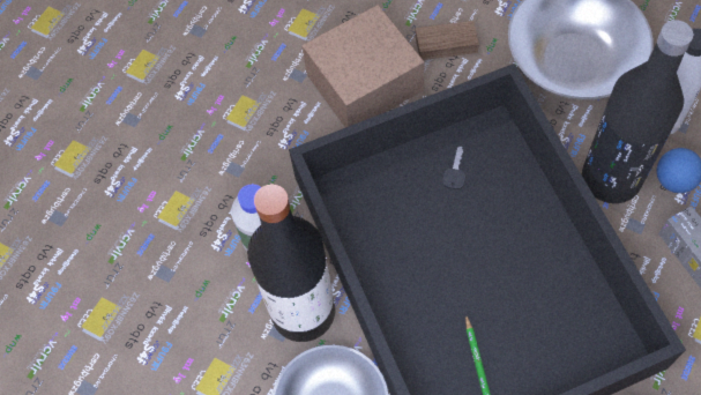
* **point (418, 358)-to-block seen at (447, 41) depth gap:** 169 millimeters
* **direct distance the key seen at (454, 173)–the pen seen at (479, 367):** 250 millimeters
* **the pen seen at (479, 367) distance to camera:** 1029 millimeters
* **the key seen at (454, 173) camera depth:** 1144 millimeters
